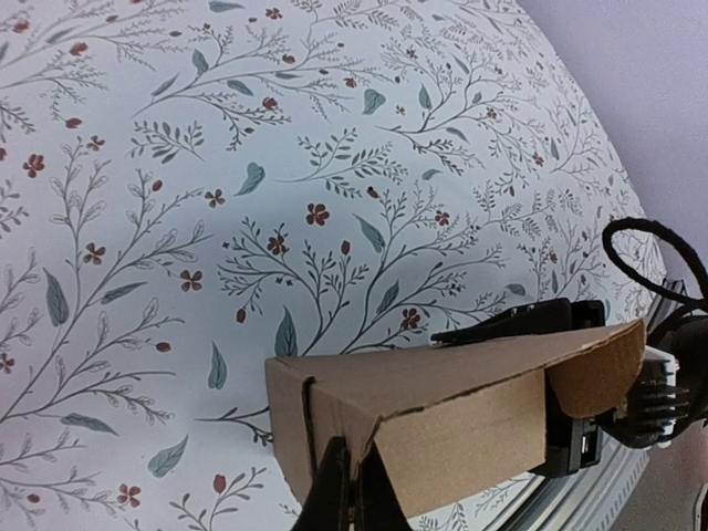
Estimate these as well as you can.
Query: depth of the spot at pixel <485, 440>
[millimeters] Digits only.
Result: 130
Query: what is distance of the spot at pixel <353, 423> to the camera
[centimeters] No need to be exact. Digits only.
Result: 8
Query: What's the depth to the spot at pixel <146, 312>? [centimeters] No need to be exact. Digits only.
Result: 19
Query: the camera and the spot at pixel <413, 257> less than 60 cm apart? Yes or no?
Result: Yes
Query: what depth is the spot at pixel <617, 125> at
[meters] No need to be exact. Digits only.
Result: 0.52
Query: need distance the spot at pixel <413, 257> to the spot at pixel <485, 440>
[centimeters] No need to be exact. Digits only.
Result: 16
